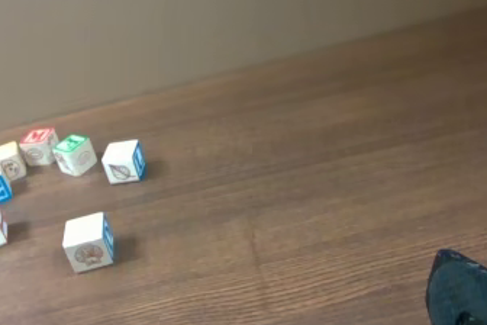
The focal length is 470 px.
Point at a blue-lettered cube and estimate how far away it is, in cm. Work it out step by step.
Position in the image: (123, 157)
Endpoints: (104, 165), (144, 158)
Size in pixels = sqrt((144 - 104)^2 + (165 - 158)^2) = 41 px
True size ≈ 3.8 cm
Distance = focal length * true size / size in pixels = 470 * 3.8 / 41 = 43.6 cm
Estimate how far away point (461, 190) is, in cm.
35.2
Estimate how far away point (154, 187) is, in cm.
43.8
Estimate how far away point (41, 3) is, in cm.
56.7
